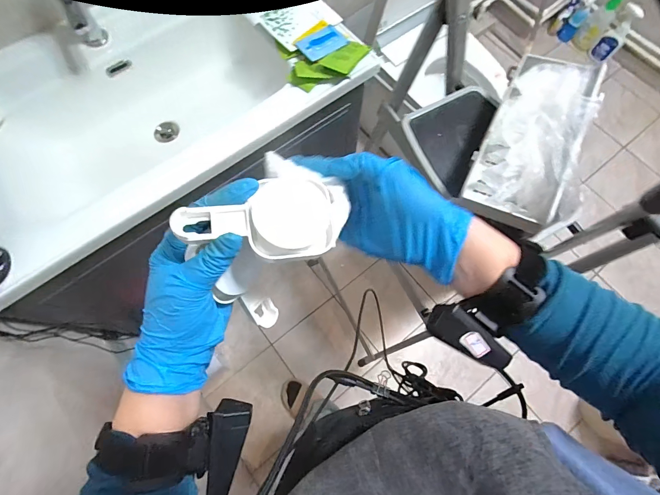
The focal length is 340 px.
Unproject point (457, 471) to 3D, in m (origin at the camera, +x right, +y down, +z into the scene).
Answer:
(0.089, 0.156, 0.236)

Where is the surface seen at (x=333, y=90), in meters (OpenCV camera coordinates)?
(0.007, -0.330, 0.711)

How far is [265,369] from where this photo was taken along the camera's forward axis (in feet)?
4.25

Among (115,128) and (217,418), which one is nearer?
(217,418)

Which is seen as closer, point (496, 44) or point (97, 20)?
point (97, 20)

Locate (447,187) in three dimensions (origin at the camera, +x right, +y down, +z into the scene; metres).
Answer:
(0.194, -0.099, 0.560)

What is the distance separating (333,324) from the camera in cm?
134.5

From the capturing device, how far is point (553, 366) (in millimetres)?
284

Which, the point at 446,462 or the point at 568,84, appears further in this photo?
the point at 568,84

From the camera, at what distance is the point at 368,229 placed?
0.31m

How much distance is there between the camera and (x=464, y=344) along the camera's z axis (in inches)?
11.31

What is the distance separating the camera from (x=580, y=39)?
155.2cm

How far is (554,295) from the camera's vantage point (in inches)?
10.48

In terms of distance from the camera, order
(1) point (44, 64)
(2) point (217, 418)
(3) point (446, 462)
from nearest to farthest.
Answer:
(3) point (446, 462) → (2) point (217, 418) → (1) point (44, 64)

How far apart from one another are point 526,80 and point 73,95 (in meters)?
0.92

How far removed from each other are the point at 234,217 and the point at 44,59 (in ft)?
2.66

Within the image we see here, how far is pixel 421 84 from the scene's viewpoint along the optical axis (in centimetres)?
120.1

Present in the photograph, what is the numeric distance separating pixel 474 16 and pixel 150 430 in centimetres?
205.4

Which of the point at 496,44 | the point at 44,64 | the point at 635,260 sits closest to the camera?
the point at 44,64

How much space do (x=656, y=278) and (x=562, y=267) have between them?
1485 millimetres

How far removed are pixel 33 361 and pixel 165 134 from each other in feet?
1.85

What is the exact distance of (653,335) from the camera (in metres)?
0.25

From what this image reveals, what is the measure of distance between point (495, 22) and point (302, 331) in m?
1.70
